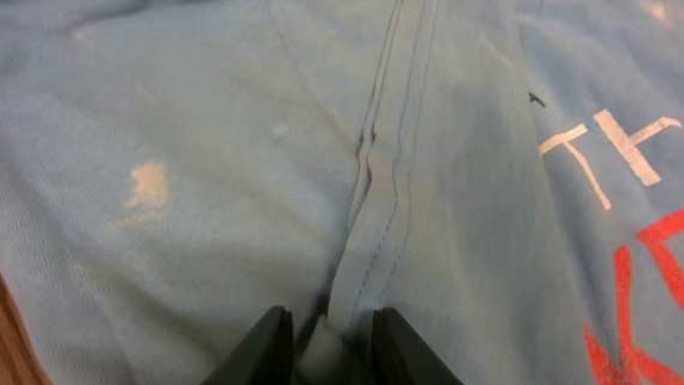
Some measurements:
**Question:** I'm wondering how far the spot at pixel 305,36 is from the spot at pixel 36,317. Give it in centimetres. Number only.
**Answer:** 12.3

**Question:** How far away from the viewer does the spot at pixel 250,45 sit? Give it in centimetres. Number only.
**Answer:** 14.1

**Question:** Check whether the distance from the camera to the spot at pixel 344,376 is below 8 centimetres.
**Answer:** No.

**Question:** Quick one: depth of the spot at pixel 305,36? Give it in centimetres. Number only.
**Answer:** 14.7

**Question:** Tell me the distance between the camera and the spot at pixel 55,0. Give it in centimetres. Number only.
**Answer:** 13.1

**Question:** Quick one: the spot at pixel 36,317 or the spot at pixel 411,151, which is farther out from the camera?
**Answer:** spot at pixel 411,151

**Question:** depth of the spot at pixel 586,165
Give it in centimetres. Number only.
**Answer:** 14.7

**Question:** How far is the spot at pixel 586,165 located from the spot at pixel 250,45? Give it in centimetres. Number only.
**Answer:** 13.3

